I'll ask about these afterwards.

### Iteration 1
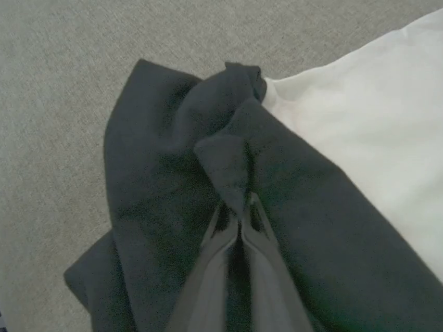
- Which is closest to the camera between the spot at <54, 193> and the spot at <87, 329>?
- the spot at <87, 329>

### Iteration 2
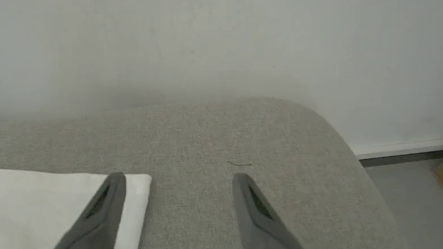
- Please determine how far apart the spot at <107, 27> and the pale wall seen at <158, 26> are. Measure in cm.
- ~5.8 centimeters
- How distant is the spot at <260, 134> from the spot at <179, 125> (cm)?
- ~8.1 centimeters
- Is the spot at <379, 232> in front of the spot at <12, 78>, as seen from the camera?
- yes
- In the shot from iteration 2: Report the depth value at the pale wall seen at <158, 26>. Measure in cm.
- ~32.5 centimeters
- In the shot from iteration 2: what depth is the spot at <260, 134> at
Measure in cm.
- ~28.5 centimeters
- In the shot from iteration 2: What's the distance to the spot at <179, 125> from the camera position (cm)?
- ~28.0 centimeters
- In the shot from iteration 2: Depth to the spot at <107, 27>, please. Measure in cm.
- ~30.8 centimeters
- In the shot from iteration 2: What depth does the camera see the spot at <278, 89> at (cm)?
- ~45.7 centimeters
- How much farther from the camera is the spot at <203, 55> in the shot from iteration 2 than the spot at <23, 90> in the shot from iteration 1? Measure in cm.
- 19.4 centimeters
